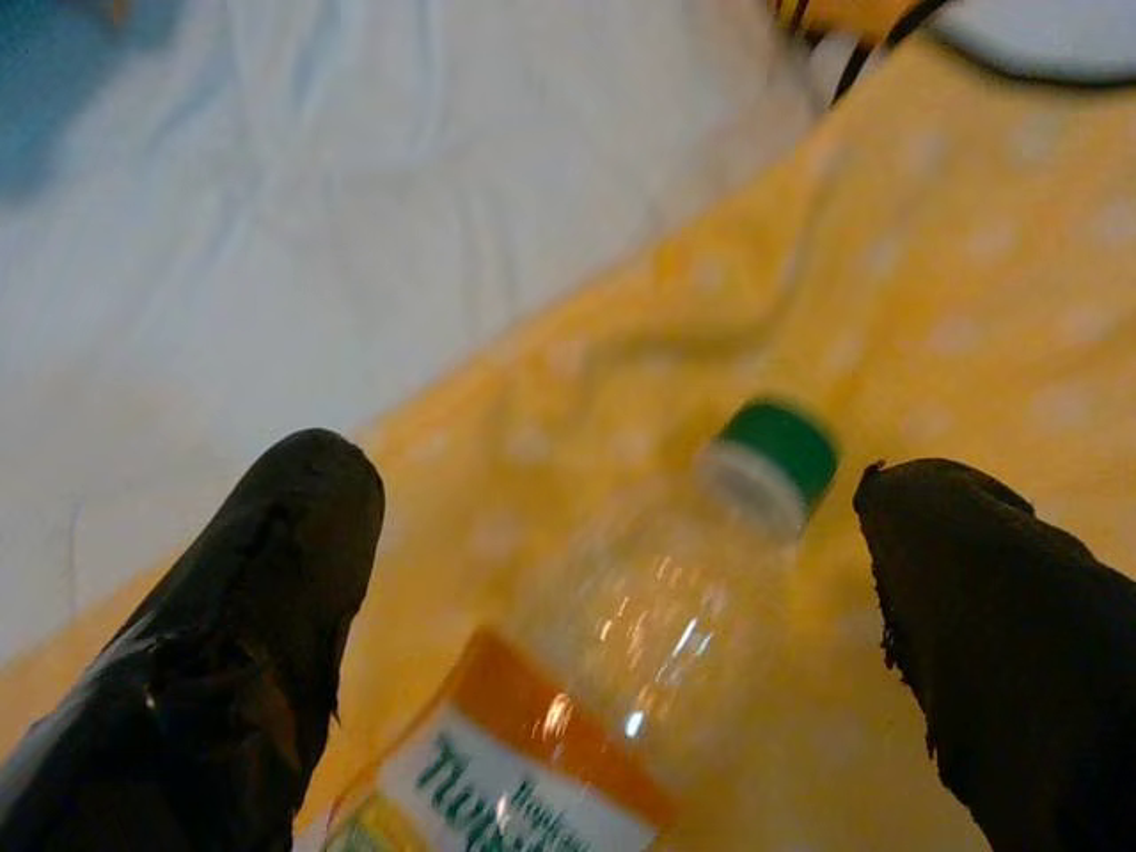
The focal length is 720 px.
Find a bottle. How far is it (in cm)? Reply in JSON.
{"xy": [581, 714], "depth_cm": 13.7}
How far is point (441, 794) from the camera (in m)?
0.13
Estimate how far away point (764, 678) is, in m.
0.16
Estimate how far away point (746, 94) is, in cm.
26.3
